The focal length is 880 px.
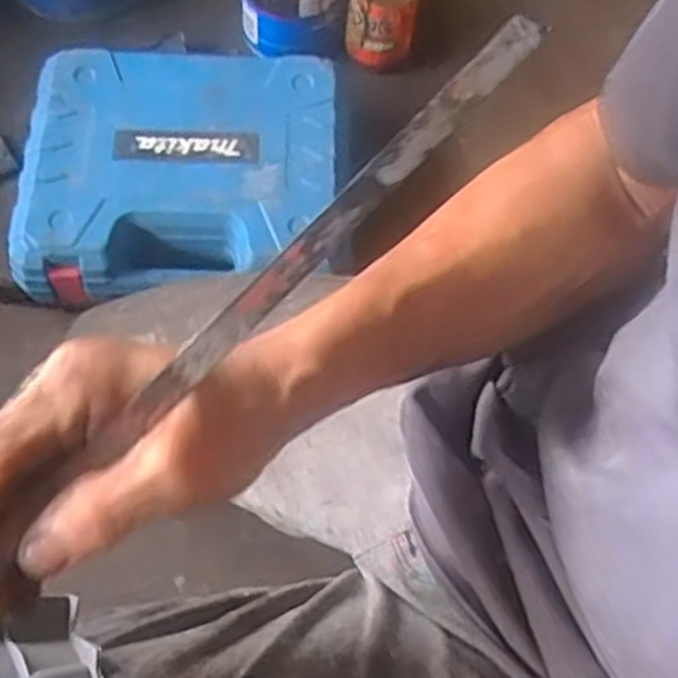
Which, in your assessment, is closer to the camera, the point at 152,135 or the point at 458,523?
the point at 458,523

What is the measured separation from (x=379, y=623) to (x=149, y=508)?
0.162 meters

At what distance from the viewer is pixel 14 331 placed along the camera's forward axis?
0.724m

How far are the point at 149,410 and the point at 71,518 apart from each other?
42 millimetres

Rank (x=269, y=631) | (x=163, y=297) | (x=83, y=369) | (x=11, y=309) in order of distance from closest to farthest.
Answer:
(x=83, y=369), (x=269, y=631), (x=163, y=297), (x=11, y=309)

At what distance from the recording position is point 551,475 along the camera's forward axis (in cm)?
37.8

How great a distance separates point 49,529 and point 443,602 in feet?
0.656

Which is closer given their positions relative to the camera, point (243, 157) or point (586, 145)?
point (586, 145)

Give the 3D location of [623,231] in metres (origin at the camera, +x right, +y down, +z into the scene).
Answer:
(0.128, -0.049, 0.409)

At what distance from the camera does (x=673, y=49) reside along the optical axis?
355 millimetres

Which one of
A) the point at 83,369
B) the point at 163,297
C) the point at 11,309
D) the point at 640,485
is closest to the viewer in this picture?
the point at 83,369

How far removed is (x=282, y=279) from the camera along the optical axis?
0.958ft

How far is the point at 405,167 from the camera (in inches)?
11.85

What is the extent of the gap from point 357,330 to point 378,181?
0.224 ft

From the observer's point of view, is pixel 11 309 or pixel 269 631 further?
pixel 11 309

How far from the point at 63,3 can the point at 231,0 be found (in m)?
0.171

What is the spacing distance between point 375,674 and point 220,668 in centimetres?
6.4

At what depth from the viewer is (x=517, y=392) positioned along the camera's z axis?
44.7 cm

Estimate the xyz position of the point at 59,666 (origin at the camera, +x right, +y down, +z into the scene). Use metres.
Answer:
(-0.108, 0.126, 0.332)

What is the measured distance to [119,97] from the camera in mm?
755

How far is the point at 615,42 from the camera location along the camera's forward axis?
0.931 m

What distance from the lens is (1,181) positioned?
30.88 inches

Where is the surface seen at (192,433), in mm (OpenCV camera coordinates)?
(-48, 31, 282)
